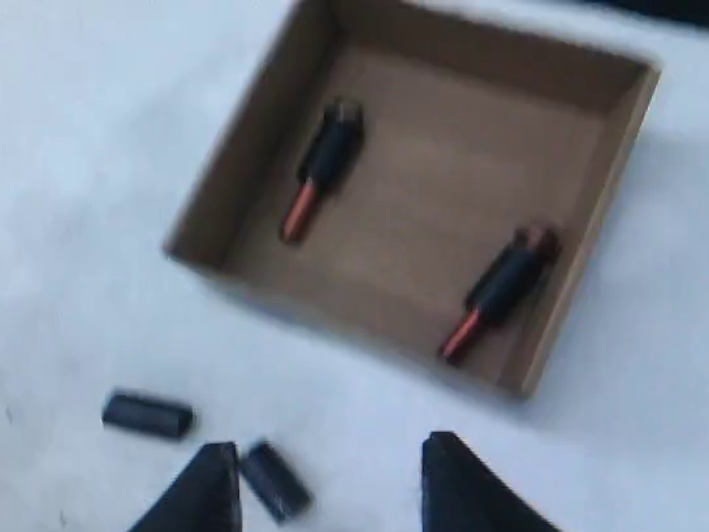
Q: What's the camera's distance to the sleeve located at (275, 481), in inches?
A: 9.4
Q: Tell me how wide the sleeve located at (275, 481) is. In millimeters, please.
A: 17
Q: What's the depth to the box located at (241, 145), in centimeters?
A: 25.5
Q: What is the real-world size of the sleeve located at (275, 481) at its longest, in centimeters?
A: 2.9
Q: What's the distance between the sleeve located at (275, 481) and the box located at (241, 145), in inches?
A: 5.2
